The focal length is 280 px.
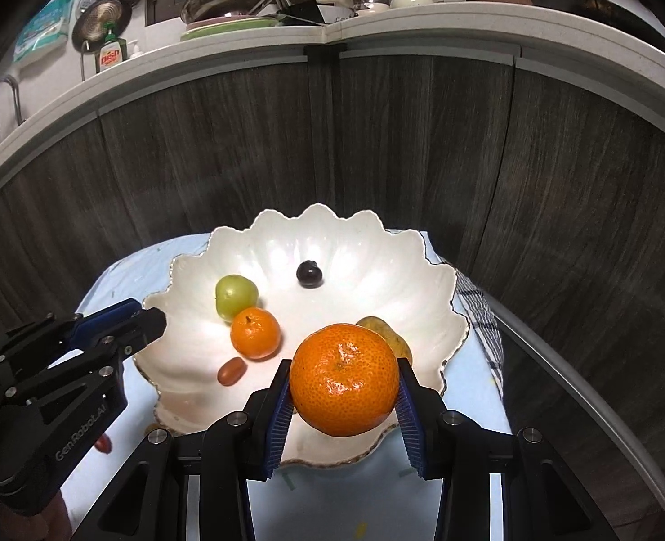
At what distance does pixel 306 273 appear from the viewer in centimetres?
30.2

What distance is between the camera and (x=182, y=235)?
50.3 centimetres

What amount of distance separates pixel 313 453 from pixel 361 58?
0.54 m

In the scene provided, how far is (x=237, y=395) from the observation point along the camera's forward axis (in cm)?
21.4

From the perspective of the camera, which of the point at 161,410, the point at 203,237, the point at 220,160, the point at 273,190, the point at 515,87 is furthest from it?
the point at 273,190

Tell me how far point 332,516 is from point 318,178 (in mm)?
605

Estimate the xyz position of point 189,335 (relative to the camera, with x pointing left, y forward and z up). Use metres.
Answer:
(0.145, 0.247, -0.062)

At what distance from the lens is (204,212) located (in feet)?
1.66

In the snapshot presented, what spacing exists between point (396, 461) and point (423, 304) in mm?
140

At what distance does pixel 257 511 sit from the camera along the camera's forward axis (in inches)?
5.60

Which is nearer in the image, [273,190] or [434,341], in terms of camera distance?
[434,341]

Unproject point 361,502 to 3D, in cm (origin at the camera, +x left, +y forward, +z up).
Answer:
(-1.9, 14.6, -16.4)

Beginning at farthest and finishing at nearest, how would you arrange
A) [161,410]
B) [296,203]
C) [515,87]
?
[296,203]
[515,87]
[161,410]

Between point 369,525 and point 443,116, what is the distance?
441mm

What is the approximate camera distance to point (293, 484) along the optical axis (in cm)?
16.1

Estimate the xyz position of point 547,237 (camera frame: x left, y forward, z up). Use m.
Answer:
(-0.243, 0.244, 0.043)

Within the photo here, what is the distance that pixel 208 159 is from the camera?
452 mm

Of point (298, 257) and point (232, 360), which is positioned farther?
point (298, 257)

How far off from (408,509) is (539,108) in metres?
0.38

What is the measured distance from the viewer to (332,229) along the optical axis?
0.32 metres

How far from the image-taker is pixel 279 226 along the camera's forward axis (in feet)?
1.08

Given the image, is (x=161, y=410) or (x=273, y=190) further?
(x=273, y=190)

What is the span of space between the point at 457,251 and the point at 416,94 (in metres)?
0.24
